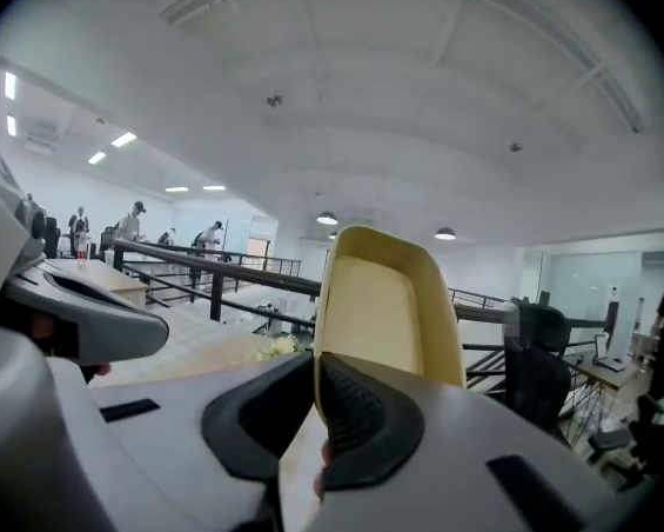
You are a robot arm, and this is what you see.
Give me the depth of the surface at (409, 187).
=> approx. 4.1 metres
Work out whether the surface at (346, 104) or the surface at (319, 261) is the more distant one.
=> the surface at (319, 261)
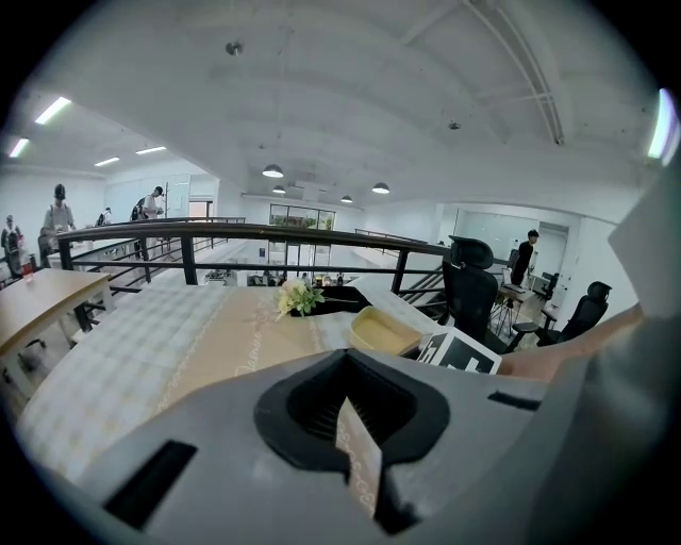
Give me the depth of the surface at (367, 185).
=> approx. 6.2 metres
Work out whether the surface at (293, 129) or the surface at (218, 266) is the more distant one.
=> the surface at (293, 129)
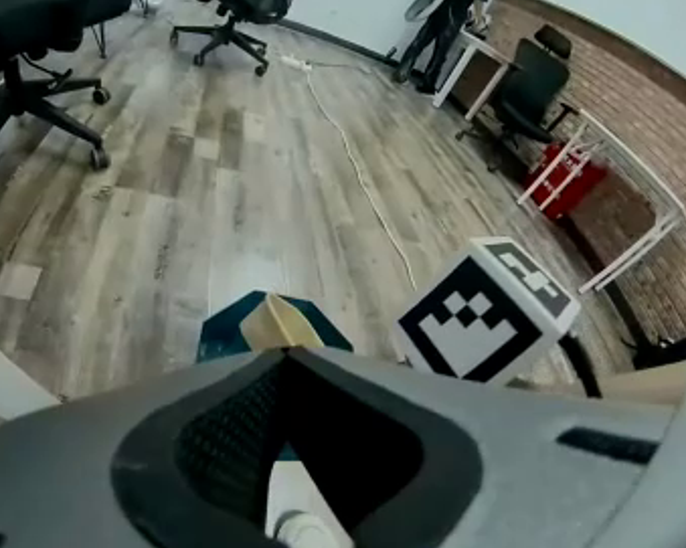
Give me the depth of the surface at (367, 255).
=> approx. 1.0 metres
Work out whether the surface at (253, 183) or the surface at (367, 191) is the more distant one.
=> the surface at (367, 191)
